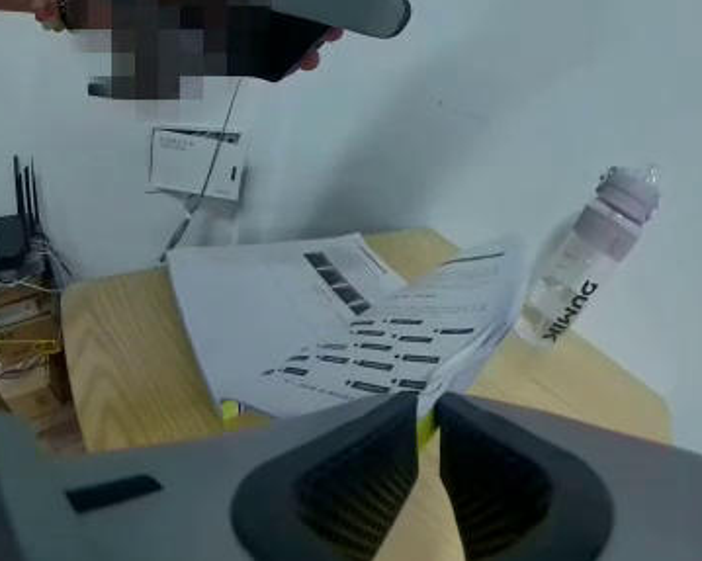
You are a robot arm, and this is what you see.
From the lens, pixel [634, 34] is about 9.2 in away.
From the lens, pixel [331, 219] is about 34.8 in away.
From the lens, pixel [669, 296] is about 12.2 in away.
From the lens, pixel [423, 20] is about 20.0 in away.
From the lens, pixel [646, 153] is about 11.3 in away.
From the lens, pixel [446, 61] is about 19.7 in away.
